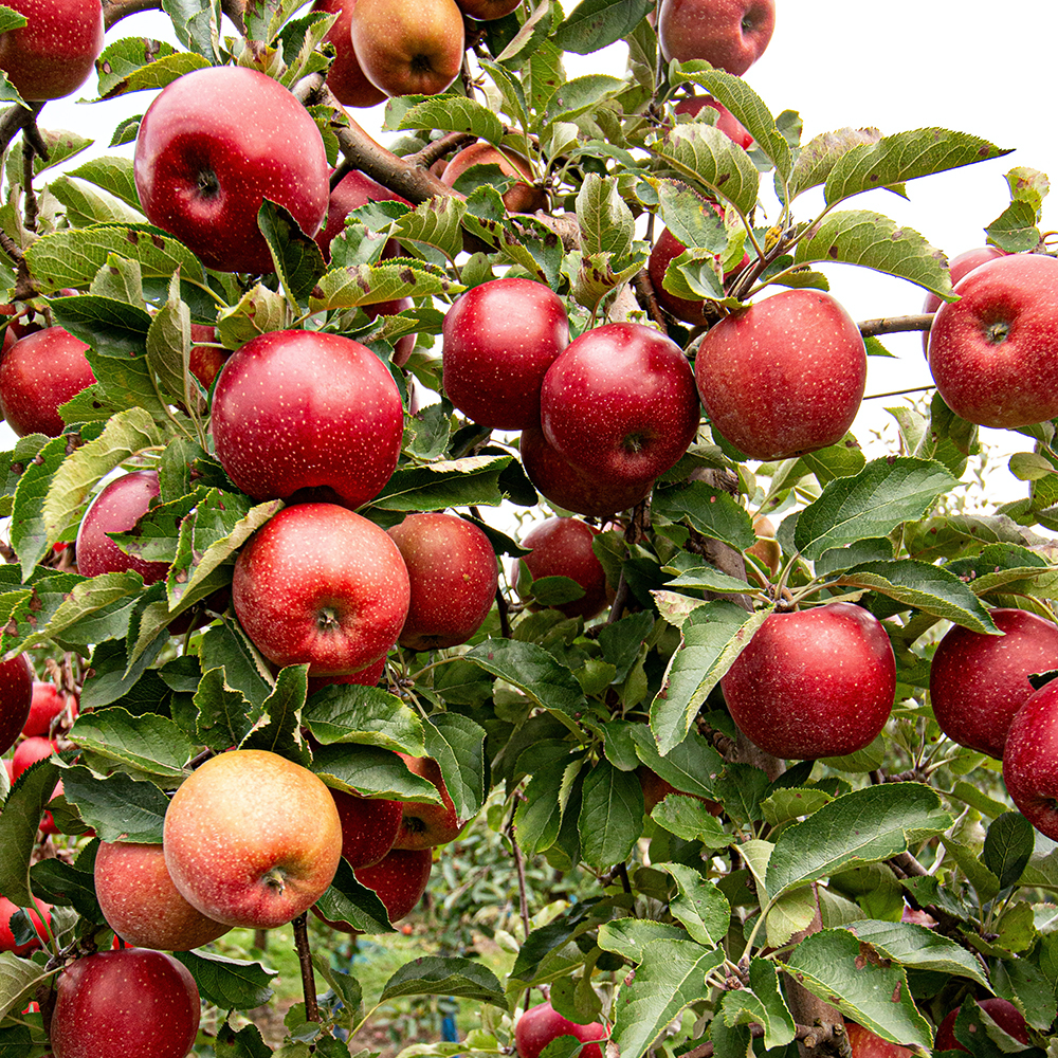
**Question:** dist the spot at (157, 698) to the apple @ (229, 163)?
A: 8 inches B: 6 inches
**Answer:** A: 8 inches

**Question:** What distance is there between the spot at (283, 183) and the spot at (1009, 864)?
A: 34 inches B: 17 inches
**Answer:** B: 17 inches

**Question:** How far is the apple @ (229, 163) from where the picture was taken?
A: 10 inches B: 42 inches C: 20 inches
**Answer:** C: 20 inches

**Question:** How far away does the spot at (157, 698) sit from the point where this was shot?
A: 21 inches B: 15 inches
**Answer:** A: 21 inches

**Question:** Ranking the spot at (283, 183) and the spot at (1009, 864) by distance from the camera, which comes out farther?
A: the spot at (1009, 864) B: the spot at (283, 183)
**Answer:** A: the spot at (1009, 864)

